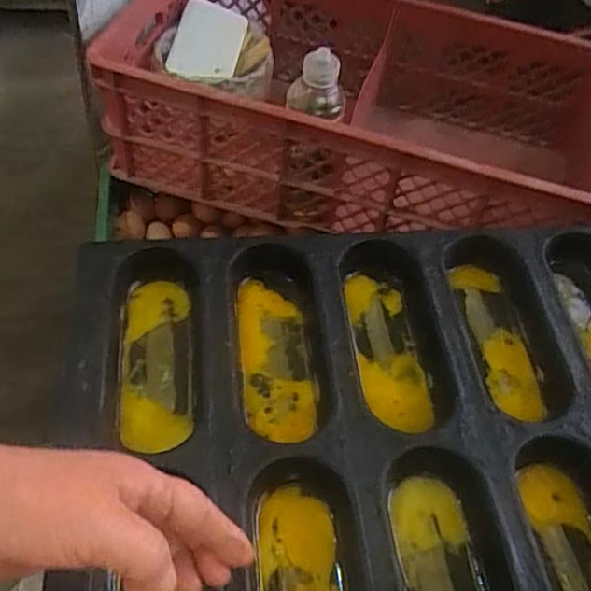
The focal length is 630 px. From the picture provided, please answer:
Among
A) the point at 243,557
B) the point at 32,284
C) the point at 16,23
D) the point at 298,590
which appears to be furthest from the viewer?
the point at 16,23

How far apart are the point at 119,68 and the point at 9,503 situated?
66.5cm

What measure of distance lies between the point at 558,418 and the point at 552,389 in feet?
0.13

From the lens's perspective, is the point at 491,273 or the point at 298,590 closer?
the point at 298,590

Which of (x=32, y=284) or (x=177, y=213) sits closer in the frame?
(x=177, y=213)

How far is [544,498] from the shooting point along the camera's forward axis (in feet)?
1.55

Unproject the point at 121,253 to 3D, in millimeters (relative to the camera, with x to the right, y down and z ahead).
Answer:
(-147, -35, 536)

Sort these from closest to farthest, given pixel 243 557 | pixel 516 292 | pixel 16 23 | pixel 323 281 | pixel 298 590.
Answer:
pixel 243 557 < pixel 298 590 < pixel 323 281 < pixel 516 292 < pixel 16 23

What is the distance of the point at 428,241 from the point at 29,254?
1197 mm

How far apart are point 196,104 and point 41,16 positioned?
5.290 ft

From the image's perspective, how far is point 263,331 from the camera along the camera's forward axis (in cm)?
54.4

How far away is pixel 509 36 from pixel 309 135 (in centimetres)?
37.6

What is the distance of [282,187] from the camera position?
2.755 ft

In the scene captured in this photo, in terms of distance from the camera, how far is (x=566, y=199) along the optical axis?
0.71 meters

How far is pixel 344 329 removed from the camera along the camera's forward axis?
19.85 inches

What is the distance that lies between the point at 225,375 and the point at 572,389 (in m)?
0.27

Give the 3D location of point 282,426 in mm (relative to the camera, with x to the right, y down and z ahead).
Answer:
(-10, 101, 486)

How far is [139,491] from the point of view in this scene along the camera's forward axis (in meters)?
0.29

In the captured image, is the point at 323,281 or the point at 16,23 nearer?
the point at 323,281

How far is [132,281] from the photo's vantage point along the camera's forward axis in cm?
55.6

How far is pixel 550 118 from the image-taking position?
996 mm

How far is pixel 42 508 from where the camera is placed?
0.25 metres

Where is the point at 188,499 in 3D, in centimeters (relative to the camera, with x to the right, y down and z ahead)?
(-5.3, 10.0, 30.8)
